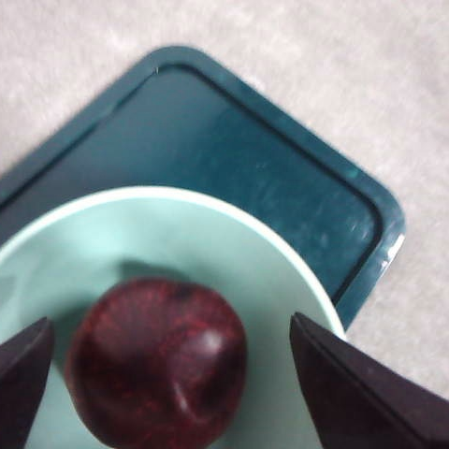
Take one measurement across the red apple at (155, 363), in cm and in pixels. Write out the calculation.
Real size ≈ 5.9 cm
Edges: (66, 363), (245, 363)
Size in pixels = 245 - 66 = 179 px
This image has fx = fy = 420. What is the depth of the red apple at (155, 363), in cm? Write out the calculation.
Depth = focal length * real size / size in pixels = 420 * 5.9 / 179 = 13.8 cm
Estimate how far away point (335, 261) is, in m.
0.204
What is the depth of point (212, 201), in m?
0.147
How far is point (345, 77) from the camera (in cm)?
25.0
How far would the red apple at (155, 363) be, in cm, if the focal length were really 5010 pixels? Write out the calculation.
Depth = focal length * real size / size in pixels = 5010 * 5.9 / 179 = 165.1 cm
